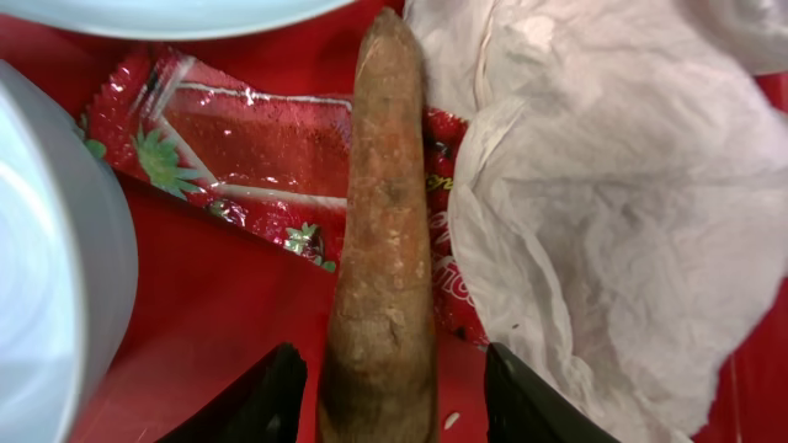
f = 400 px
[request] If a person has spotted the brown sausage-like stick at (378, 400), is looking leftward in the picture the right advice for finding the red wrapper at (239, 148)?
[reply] Yes
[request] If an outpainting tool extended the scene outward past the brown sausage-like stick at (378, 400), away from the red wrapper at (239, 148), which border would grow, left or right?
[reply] Right
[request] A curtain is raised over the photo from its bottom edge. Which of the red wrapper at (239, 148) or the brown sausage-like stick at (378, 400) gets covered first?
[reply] The brown sausage-like stick
